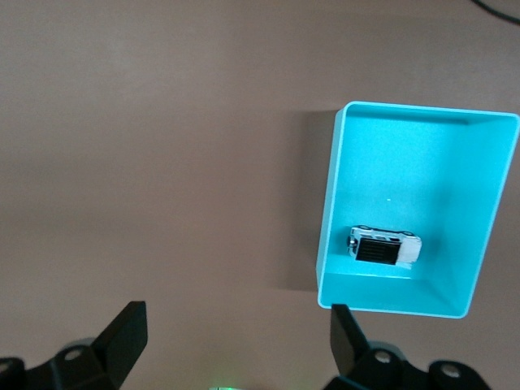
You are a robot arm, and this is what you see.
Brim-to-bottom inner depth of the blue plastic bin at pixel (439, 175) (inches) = 4.2 inches
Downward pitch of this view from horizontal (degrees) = 76°
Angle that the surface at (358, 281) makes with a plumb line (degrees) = 4°
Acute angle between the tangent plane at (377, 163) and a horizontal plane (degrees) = 0°
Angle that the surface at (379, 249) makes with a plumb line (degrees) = 87°
